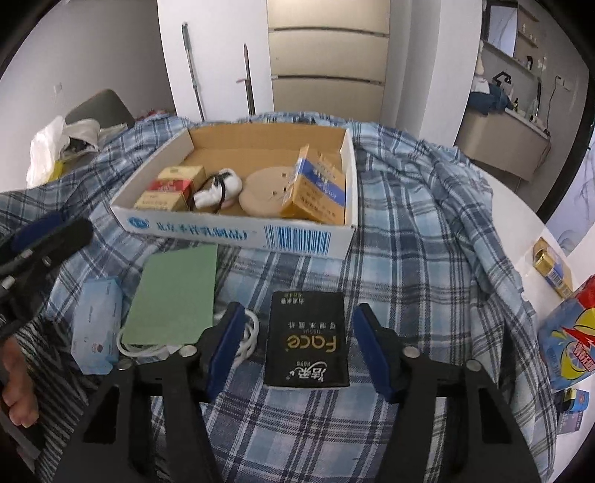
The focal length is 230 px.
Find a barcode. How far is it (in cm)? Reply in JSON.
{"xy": [288, 239], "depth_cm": 17.3}
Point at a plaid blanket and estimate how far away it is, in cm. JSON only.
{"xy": [428, 262], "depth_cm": 17.6}
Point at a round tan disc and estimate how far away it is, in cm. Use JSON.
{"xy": [261, 197], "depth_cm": 21.0}
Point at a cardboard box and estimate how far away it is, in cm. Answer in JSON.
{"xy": [244, 148], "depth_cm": 30.3}
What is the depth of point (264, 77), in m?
1.20
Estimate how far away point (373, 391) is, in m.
0.12
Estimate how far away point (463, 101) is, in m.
0.76
